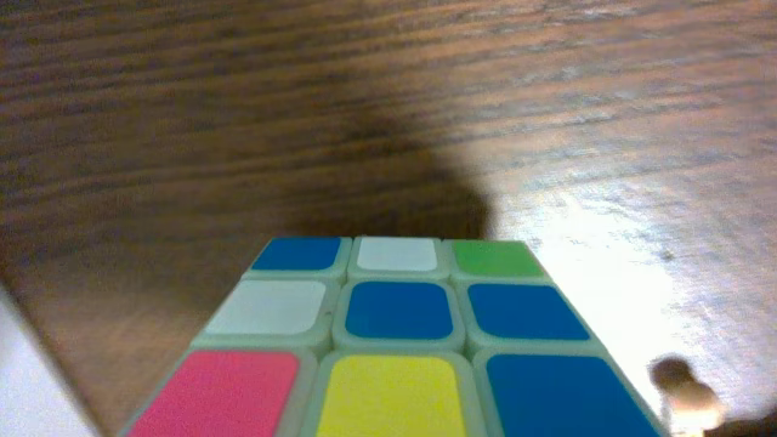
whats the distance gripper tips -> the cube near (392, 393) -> The cube near (392, 393) is 1.9 inches away.
